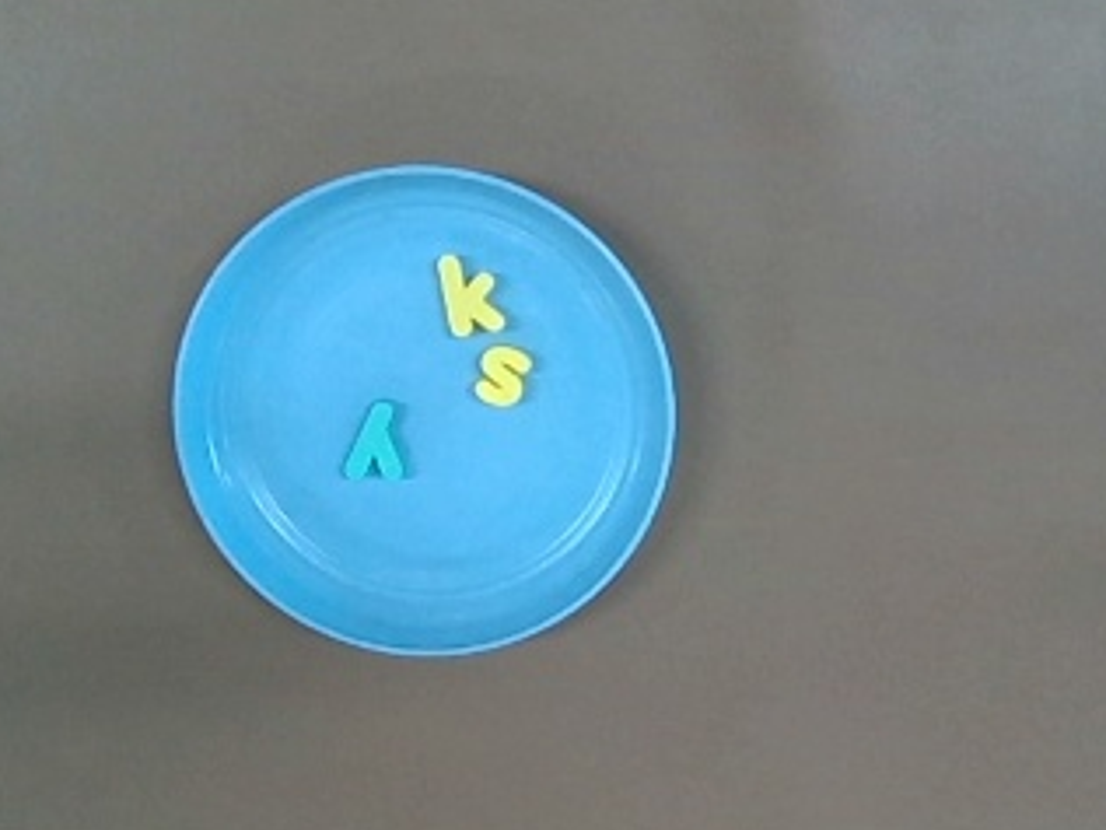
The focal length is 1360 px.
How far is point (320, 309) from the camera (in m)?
0.546
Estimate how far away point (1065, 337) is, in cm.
57.5
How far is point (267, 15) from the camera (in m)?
0.530
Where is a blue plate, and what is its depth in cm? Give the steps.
Pixel: (428, 492)
Endpoints: (176, 409), (673, 409)
Apparent span = 673 - 176 = 497 px
Physical span ~ 19.7 cm
Distance from the camera = focal length * physical span / apparent span = 1360 * 19.7 / 497 = 53.9 cm
